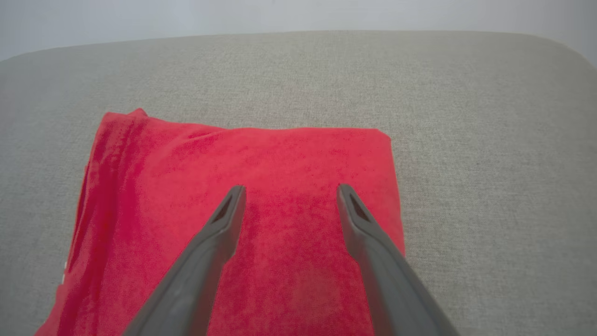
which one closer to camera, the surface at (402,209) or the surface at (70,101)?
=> surface at (402,209)
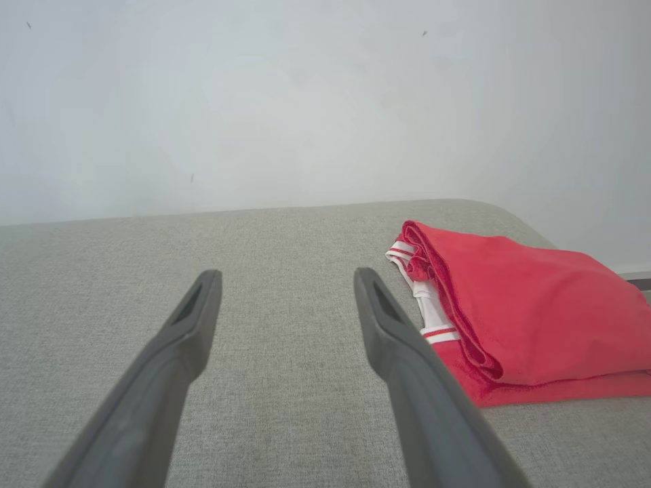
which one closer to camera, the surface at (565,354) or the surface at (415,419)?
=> surface at (415,419)
